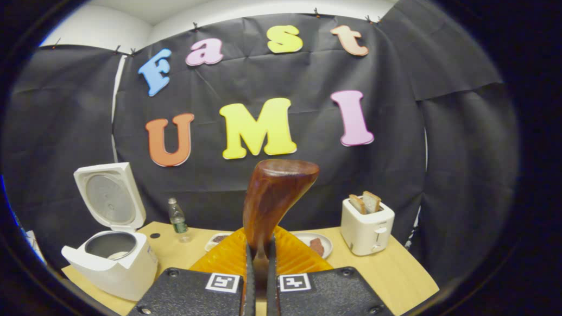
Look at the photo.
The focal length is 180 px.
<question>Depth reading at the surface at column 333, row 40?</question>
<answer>It's roughly 78.1 centimeters from the lens.</answer>
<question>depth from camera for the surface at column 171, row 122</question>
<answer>The depth is 81.0 centimeters.</answer>
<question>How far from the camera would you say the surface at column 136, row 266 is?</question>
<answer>Maybe 22.5 centimeters.</answer>
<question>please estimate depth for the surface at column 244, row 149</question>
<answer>Estimated at 83.0 centimeters.</answer>
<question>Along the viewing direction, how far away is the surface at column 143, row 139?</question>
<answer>That's 79.4 centimeters.</answer>
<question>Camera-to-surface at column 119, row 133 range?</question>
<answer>Its depth is about 76.7 centimeters.</answer>
